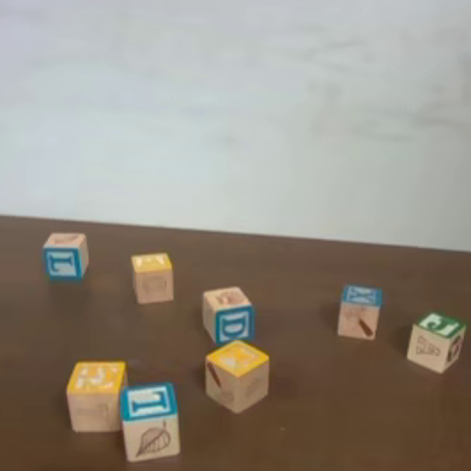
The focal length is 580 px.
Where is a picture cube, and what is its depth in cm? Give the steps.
Pixel: (98, 378)
Edges: (96, 362), (96, 431)
Apparent span = 431 - 362 = 69 px
True span ≈ 4.1 cm
Distance = focal length · true span / apparent span = 580 · 4.1 / 69 = 34.5 cm
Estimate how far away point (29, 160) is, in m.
0.596
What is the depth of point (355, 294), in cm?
45.3
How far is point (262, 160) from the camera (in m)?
0.588
